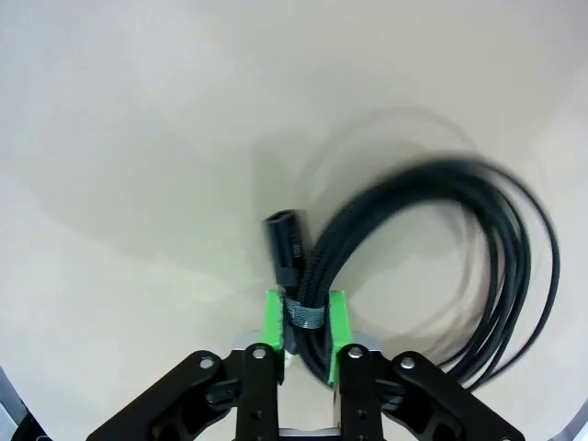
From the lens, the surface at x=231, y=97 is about 13 cm away.
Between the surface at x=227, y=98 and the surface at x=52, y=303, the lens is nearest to the surface at x=227, y=98.
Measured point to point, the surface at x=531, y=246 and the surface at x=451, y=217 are 6 cm apart.
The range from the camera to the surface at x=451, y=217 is 15 cm.
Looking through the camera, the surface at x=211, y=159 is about 14 cm away.
